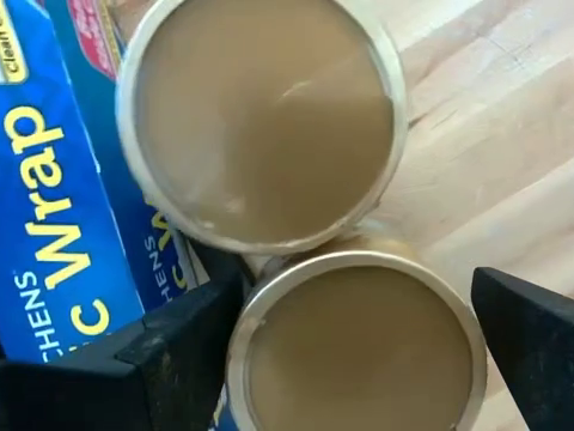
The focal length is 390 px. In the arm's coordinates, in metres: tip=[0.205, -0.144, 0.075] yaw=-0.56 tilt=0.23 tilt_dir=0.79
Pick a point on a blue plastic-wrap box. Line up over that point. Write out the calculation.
Blue plastic-wrap box: pixel (40, 240)
Where the gripper would land: (352, 286)
Gap right in the image ~ -0.106 m
Gap up in the image ~ 0.009 m
Image right, in the arm's axes = (cos(yaw), sin(yaw)) = (cos(-0.56), sin(-0.56)) = (0.847, -0.531)
Image up, in the arm's axes = (-sin(yaw), cos(yaw)) = (0.531, 0.847)
Move = gap right * image right + gap up * image up = -0.106 * (0.847, -0.531) + 0.009 * (0.531, 0.847) = (-0.085, 0.064) m
Goal = tip + move = (0.205, -0.144) + (-0.085, 0.064) = (0.120, -0.080) m
Distance to move = sqrt((-0.085)**2 + 0.064**2) = 0.106 m
Lined up already (within 0.02 m)? 0.106 >= 0.02, so no
